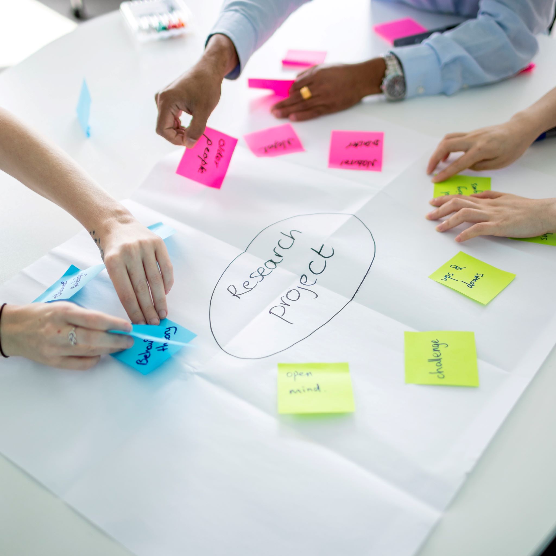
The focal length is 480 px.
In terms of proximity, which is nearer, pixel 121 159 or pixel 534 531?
pixel 534 531

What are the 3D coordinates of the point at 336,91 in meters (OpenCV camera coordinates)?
(0.13, -0.43, 1.10)

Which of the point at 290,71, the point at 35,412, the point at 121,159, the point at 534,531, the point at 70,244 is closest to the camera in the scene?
the point at 534,531

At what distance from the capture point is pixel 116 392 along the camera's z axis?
0.63m

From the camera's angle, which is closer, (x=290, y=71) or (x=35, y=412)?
(x=35, y=412)

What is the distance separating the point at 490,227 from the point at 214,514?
2.00 feet

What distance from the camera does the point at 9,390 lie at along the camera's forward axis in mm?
637

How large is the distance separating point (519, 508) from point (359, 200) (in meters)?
0.56

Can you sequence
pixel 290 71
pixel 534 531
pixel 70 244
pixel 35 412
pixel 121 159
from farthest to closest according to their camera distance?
pixel 290 71, pixel 121 159, pixel 70 244, pixel 35 412, pixel 534 531

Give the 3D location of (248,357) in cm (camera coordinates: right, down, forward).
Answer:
(-4, 11, 66)

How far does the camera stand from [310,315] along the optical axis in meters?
0.70

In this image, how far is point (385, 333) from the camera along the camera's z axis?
68 centimetres

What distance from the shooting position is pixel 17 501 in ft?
1.79

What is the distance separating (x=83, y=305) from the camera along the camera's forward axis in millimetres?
734

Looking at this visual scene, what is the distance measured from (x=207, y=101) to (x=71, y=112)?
1.24 feet

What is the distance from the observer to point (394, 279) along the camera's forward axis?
2.45ft

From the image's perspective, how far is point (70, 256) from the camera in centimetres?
81

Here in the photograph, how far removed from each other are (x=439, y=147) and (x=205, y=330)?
1.95 feet

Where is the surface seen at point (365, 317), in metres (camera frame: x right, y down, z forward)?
(0.13, 0.06, 0.70)

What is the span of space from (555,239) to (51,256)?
0.86m

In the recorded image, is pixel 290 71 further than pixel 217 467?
Yes

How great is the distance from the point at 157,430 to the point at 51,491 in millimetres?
131

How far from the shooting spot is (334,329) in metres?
0.68
